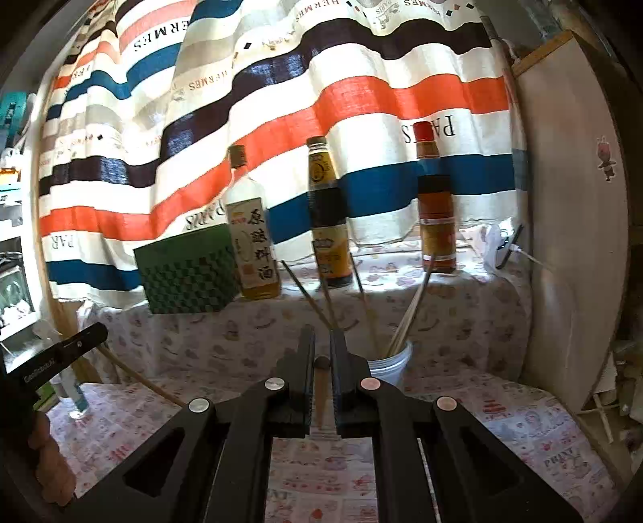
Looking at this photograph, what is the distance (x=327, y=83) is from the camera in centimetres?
28.5

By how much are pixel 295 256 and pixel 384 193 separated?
19.6cm

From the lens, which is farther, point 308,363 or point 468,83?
point 468,83

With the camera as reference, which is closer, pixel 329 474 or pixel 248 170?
pixel 329 474

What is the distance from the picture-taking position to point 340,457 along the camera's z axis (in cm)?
23.1

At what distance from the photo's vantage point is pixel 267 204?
40.0 cm

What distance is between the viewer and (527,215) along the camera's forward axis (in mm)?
289

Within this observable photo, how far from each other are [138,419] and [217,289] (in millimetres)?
287

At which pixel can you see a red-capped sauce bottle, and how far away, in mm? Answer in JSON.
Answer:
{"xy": [436, 200], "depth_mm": 354}

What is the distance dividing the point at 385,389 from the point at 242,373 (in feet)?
1.37

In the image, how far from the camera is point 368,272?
436mm

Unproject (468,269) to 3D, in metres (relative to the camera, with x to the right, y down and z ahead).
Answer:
(0.250, -0.003, 0.366)

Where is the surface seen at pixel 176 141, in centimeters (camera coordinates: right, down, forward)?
(-27.0, -24.2, 35.3)

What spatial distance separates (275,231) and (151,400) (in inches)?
15.94

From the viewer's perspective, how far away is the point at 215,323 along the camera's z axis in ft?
1.29

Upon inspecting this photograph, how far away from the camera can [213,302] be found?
368 mm

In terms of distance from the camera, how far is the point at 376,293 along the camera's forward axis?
1.179 ft

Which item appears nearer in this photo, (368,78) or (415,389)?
(368,78)
